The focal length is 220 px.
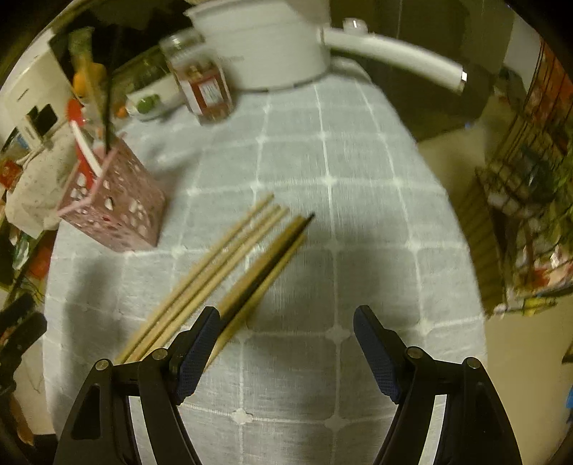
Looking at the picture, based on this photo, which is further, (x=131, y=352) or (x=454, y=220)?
(x=454, y=220)

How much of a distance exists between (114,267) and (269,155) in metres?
0.22

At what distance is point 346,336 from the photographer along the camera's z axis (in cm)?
14.4

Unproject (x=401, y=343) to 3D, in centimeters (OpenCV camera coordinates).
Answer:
(4.7, 4.4, 7.2)

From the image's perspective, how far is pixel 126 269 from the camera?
0.627 feet

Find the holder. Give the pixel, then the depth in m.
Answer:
(114, 207), 0.140 m

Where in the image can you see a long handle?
[394, 49]

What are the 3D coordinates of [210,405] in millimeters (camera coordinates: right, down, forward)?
(-61, 134, 127)

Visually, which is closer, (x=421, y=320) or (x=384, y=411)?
(x=384, y=411)

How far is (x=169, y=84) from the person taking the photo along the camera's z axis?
268 mm

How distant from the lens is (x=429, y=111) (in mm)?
517

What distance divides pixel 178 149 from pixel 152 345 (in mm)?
244

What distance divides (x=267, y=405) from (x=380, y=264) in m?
0.14

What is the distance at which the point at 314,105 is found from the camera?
0.885ft

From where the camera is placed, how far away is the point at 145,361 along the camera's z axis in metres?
0.06

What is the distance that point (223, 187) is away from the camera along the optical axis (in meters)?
0.22

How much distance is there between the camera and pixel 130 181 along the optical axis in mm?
162

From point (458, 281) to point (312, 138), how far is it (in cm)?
21.3

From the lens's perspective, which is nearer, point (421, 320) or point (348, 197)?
point (421, 320)
